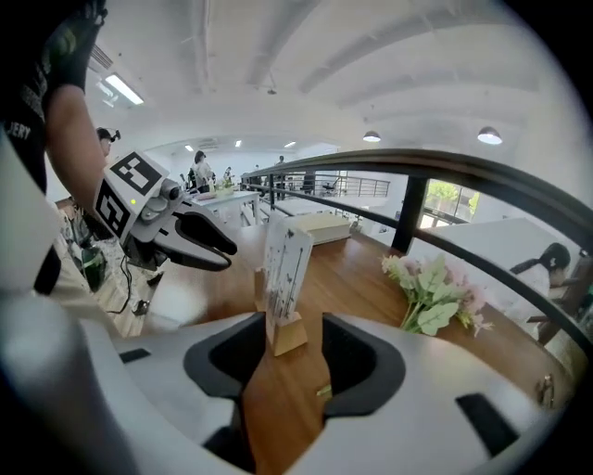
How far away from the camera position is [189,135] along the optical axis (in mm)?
2550

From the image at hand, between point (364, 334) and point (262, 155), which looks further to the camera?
point (262, 155)

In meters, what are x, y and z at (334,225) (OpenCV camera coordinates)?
(0.108, -0.045, 0.387)

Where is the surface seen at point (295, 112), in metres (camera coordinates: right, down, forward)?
(-0.020, -3.592, 3.072)

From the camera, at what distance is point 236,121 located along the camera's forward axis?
2798mm

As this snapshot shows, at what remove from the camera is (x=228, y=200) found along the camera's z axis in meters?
1.197

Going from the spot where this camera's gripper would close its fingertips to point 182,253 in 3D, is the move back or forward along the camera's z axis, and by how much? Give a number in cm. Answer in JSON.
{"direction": "forward", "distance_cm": 3.0}

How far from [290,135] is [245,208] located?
2.463 m

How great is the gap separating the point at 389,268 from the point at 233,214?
10.845 ft

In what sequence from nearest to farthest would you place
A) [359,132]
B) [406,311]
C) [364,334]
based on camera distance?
[364,334], [406,311], [359,132]

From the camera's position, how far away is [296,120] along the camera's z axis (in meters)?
3.207

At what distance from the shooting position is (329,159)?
1.943ft

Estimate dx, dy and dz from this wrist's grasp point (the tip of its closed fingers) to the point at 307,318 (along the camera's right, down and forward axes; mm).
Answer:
(23, 55, 76)

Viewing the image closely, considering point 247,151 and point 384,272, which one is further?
point 247,151

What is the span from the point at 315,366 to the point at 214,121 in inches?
178.93

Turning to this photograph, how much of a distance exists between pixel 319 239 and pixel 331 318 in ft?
0.979

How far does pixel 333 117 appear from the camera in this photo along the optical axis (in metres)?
3.397

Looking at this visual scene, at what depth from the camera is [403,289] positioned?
0.702ft

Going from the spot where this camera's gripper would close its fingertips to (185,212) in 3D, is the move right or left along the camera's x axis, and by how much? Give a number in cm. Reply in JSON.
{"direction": "left", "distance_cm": 14.9}

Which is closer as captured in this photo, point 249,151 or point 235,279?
point 235,279

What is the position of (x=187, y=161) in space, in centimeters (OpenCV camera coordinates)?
(-371.1, -274.5, 369.8)

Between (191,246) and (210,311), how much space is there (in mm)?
111

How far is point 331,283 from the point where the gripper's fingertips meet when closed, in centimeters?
16.0

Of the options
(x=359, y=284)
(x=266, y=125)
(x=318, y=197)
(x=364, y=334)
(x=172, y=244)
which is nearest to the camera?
(x=364, y=334)

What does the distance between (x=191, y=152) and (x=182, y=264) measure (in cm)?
572.4

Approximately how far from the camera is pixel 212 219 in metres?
0.199

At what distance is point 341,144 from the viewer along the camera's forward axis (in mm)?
4002
